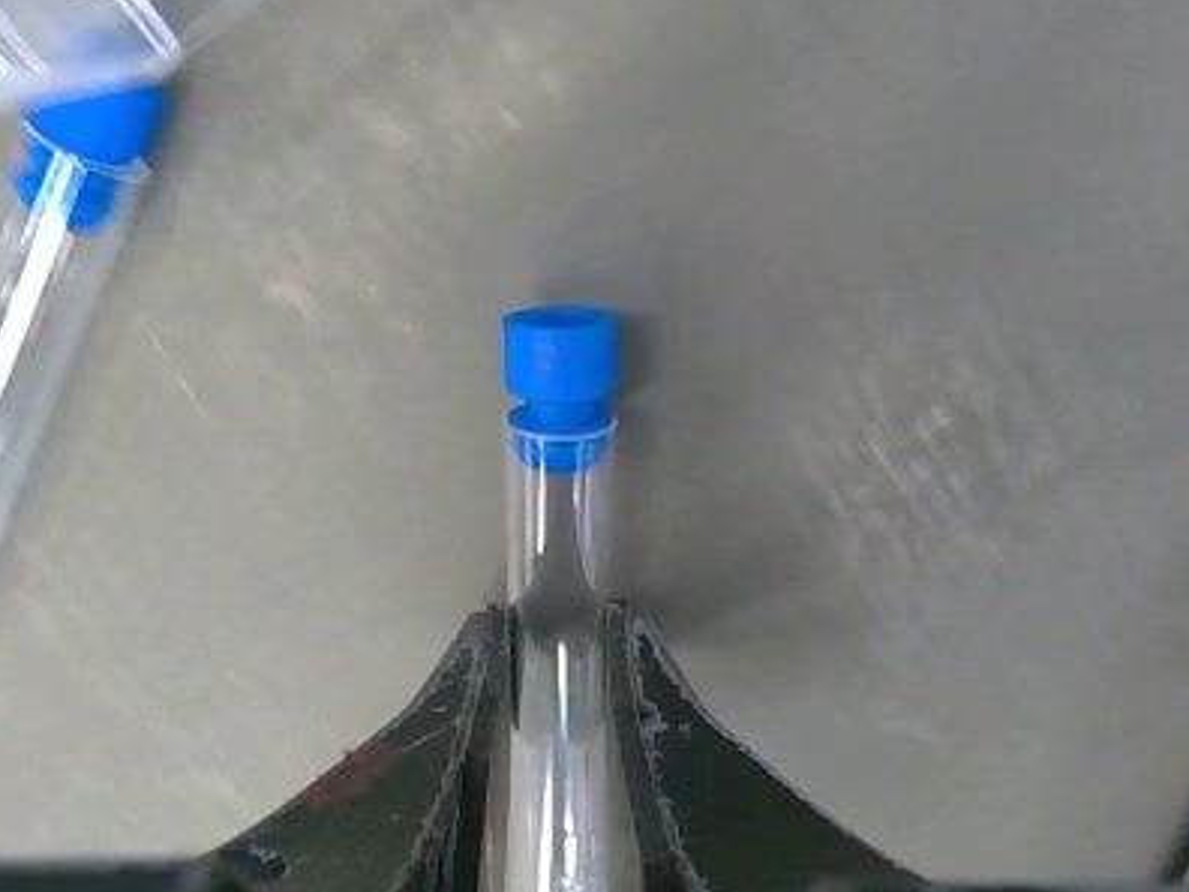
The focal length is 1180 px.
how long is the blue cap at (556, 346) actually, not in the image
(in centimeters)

1.8

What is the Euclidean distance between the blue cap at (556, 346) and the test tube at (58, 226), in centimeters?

6.0

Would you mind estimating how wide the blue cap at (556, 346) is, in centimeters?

1.2

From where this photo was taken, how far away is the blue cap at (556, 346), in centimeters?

12.9

